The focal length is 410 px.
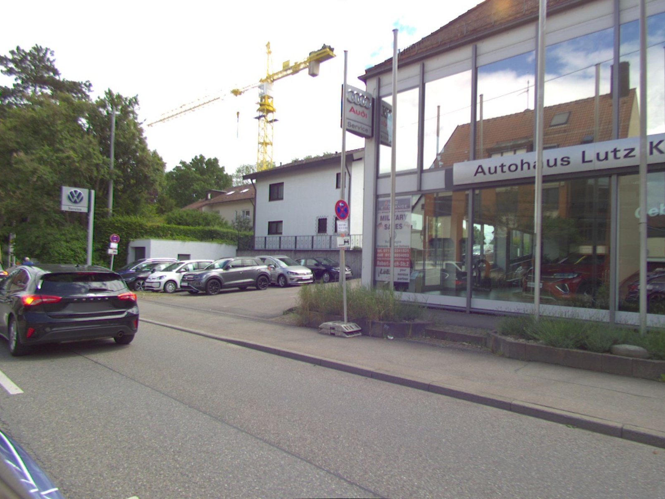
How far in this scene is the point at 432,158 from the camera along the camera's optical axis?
1072cm

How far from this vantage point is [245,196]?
43738 millimetres

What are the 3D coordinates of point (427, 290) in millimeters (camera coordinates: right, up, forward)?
(1974, -817, 8544)

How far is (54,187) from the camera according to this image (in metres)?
26.7

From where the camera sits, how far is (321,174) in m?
28.5

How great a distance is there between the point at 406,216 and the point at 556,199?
5426mm

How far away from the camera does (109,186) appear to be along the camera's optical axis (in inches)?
1158

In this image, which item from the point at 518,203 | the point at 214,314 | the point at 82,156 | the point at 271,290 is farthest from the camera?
the point at 82,156

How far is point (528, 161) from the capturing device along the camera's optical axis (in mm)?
8714

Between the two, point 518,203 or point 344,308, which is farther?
point 518,203

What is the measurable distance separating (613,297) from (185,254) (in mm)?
26062

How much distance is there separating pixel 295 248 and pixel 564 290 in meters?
22.4

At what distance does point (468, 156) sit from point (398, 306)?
4095 mm

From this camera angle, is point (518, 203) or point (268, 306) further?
point (518, 203)

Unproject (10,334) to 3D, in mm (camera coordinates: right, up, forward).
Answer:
(-5644, -1452, 7451)

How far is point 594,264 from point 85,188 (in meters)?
28.6

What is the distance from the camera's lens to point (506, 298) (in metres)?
9.13

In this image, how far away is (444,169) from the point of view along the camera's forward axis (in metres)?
10.3

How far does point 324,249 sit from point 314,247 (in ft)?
3.01

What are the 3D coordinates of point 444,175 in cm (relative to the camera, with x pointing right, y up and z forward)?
(282, 181, 1032)

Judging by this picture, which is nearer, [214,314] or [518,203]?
[214,314]

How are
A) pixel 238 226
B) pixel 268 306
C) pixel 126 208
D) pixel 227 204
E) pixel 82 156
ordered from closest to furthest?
pixel 268 306 < pixel 82 156 < pixel 126 208 < pixel 238 226 < pixel 227 204

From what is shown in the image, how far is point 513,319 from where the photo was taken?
856 centimetres
